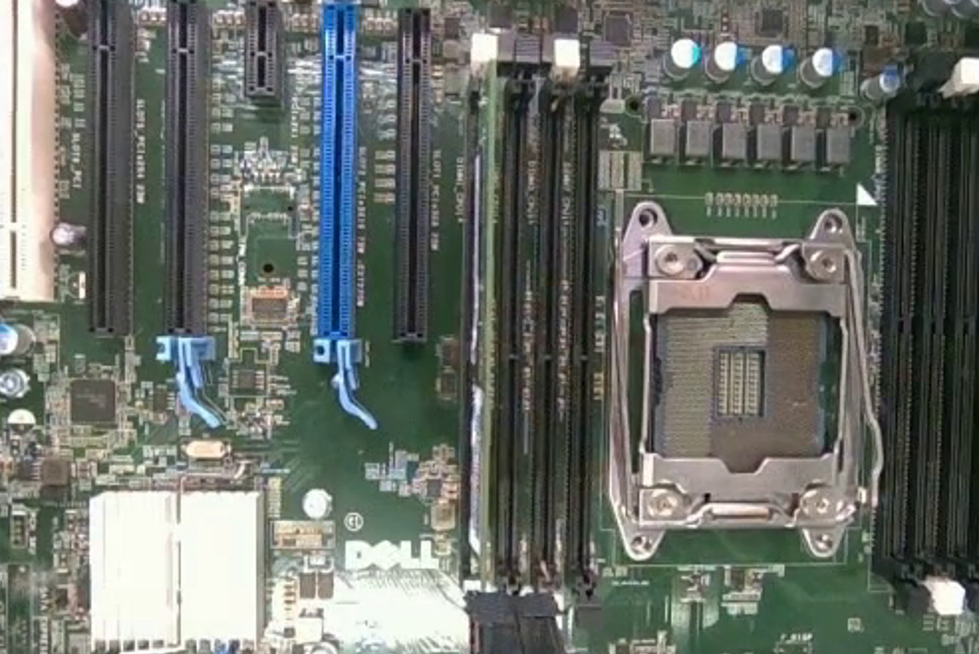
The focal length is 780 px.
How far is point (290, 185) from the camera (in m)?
0.219
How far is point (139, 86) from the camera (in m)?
0.214
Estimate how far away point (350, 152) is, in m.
0.213
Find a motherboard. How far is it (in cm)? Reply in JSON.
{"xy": [418, 251], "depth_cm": 22.0}
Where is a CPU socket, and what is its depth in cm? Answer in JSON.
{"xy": [745, 426], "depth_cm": 22.8}
